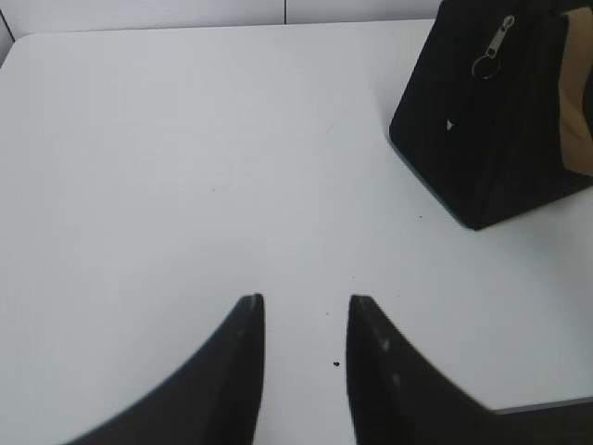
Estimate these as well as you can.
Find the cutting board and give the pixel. There isn't a cutting board in this view.
Can the camera see the bag right now? (Y/N) Y.
